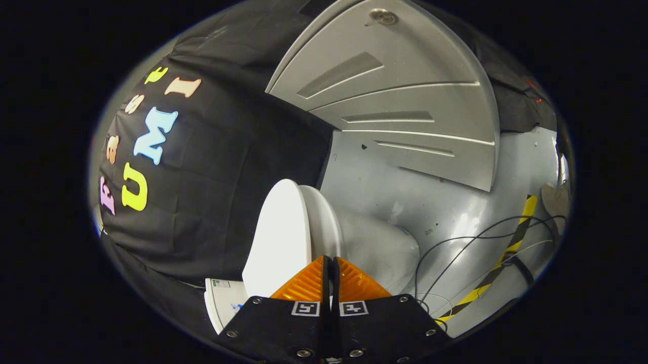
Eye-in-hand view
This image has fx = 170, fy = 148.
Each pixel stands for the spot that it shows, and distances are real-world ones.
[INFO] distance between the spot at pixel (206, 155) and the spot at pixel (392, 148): 93.5 cm
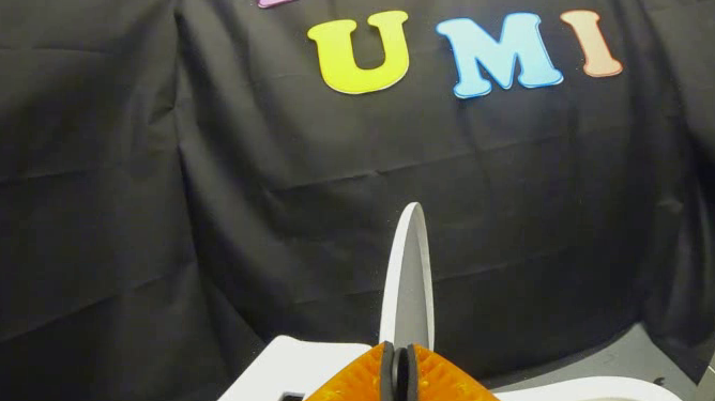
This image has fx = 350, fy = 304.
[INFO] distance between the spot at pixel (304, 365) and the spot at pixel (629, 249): 118.0 cm
